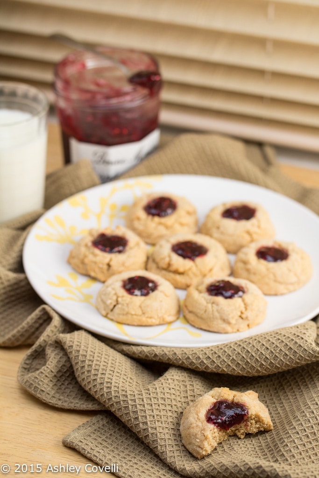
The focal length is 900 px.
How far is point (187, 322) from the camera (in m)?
0.573
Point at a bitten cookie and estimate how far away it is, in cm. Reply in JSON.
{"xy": [221, 418], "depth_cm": 50.9}
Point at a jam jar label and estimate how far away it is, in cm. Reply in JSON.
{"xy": [113, 155], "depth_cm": 69.7}
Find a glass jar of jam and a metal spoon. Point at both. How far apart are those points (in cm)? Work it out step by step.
Glass jar of jam: pixel (107, 109), depth ≈ 68.2 cm
Metal spoon: pixel (134, 79), depth ≈ 70.1 cm
Offset across the image ≈ 3.3 cm
Depth offset = 70.1 - 68.2 = 1.9 cm
Straight-line distance = √(offset across the image² + depth offset²) = √(3.3² + 1.9²) = 3.8 cm
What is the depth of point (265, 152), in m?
0.784
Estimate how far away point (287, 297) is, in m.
0.590
